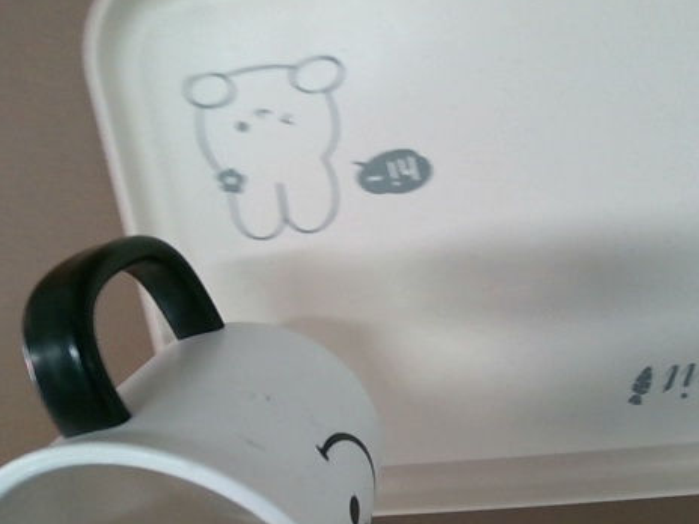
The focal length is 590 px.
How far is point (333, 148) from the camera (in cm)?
21.9
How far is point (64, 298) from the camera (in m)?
0.116
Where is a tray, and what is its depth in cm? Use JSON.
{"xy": [561, 204], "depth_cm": 22.1}
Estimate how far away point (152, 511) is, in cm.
18.9
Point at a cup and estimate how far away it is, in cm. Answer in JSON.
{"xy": [210, 476], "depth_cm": 11.2}
